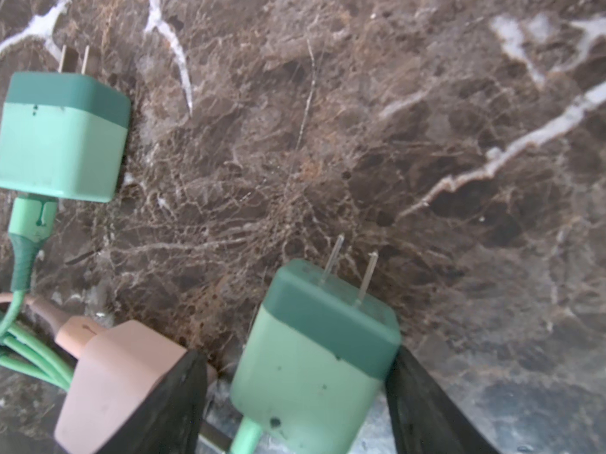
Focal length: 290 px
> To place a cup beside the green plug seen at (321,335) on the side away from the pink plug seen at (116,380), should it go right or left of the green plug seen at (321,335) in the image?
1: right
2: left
1
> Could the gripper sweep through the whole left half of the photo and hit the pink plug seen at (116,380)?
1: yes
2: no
1
